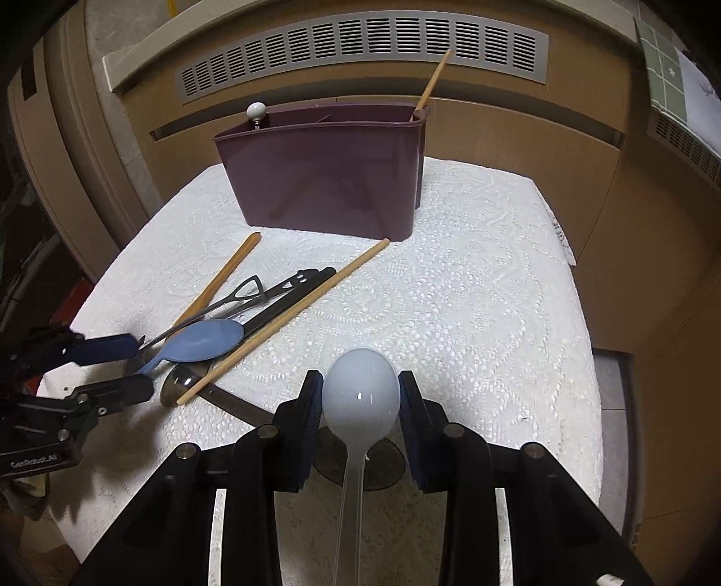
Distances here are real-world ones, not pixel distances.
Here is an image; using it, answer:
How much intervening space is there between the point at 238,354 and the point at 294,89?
39.0 centimetres

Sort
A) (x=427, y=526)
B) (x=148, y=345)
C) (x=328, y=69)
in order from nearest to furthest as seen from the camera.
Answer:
(x=427, y=526)
(x=148, y=345)
(x=328, y=69)

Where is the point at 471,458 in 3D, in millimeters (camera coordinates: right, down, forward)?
(31, 42, 64)

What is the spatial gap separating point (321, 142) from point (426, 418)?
0.188 m

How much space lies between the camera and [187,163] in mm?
449

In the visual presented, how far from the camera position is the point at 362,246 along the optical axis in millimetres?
235

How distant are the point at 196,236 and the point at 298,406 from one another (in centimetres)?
27.4

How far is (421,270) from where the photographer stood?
0.211 meters

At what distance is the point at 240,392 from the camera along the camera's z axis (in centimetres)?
15.9

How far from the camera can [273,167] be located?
0.674 ft

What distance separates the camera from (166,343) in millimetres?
164

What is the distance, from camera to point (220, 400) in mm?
154

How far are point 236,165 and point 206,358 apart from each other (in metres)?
0.171

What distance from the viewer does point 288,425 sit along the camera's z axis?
84 millimetres

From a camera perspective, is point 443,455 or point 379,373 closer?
point 443,455

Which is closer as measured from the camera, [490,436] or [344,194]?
[490,436]

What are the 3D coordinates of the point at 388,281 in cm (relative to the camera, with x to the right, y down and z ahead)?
(2.2, -1.8, 20.7)
